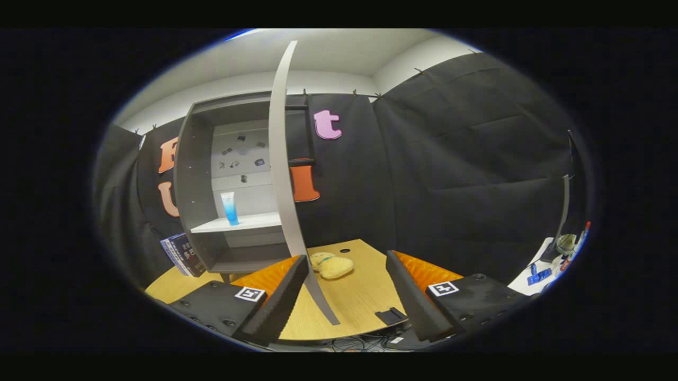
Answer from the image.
Estimate depth: pixel (213, 164).
Answer:
It's about 69.2 cm away.
At which pixel can you see the tall open-fronted cabinet, and how far away, in centimetres?
Answer:
(212, 174), 69.2 cm
Point to the blue-and-white tube, then give the depth in centimetres.
Answer:
(230, 208), 48.5 cm
As seen in the photo, which lies farther from the camera: pixel (259, 168) or pixel (205, 262)?
Answer:
Pixel (259, 168), by depth.
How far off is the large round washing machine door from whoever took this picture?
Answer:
I can't find the large round washing machine door in this picture.
